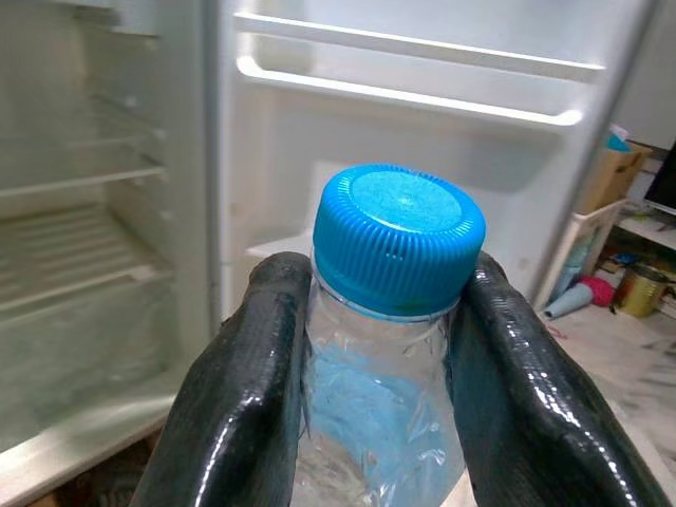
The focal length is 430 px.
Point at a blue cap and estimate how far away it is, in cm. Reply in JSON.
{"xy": [397, 238], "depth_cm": 6.9}
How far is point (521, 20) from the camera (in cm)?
40.2
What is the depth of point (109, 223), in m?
0.79
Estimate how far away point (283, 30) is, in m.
0.39
